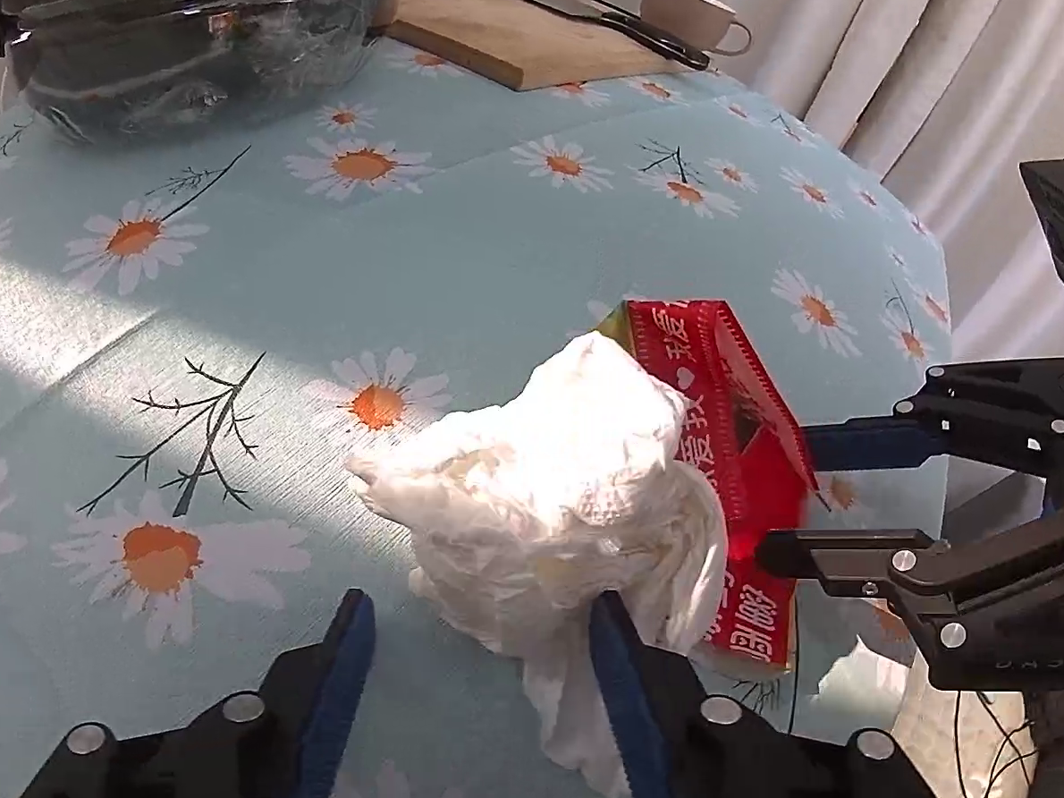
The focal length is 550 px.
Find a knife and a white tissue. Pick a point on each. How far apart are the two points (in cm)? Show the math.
Knife: at (671, 47), depth ≈ 37.1 cm
White tissue: at (536, 504), depth ≈ 9.7 cm
Gap in the image plane ≈ 42.0 cm
Depth gap = 37.1 - 9.7 = 27.4 cm
Distance = sqrt(gap in the image plane^2 + depth gap^2) = sqrt(42.0^2 + 27.4^2) = 50.1 cm
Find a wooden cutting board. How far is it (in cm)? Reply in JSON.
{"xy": [477, 28], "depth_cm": 31.6}
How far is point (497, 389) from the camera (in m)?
0.169
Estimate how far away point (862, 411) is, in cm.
21.2
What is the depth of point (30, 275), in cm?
15.4
